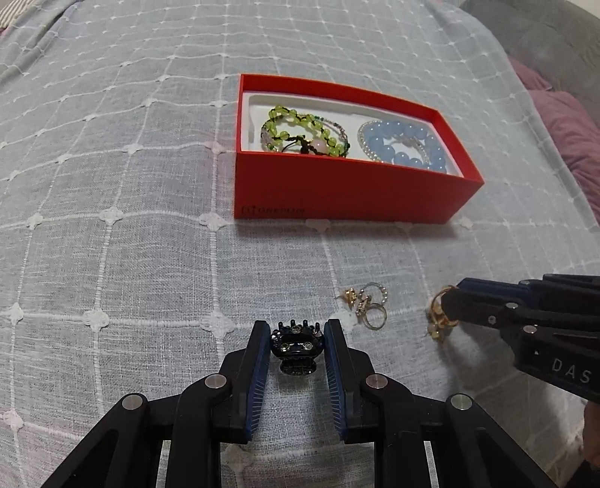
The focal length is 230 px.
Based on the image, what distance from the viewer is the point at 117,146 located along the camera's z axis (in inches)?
7.14

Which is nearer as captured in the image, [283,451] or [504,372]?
[283,451]

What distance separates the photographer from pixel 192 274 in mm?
147

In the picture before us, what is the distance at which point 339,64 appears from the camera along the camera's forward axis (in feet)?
1.161

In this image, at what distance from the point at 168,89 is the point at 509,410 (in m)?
0.428

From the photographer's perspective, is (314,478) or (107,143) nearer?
(314,478)

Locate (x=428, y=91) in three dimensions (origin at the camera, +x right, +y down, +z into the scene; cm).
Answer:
(22.3, -28.0, 38.4)

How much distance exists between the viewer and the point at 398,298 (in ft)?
0.554

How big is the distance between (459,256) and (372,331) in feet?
0.353

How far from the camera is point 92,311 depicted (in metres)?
0.120

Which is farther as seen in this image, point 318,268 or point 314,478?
point 318,268

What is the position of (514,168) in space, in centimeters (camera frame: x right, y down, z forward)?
(32.9, -12.8, 31.5)

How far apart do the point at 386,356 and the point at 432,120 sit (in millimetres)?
209

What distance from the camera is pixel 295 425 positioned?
11.7 cm

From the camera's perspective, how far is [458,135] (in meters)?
0.316

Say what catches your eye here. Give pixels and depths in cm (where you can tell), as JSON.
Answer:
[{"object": "small black hair clip", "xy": [297, 347], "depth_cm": 11.1}, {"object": "grey quilted bedspread", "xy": [113, 188], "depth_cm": 16.2}, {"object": "green bead bracelet", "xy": [300, 131]}, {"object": "open red box", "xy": [338, 192], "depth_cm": 16.5}, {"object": "blue bead bracelet", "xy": [405, 145]}]

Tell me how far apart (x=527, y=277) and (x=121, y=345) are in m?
0.333

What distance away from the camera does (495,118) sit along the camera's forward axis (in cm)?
40.7
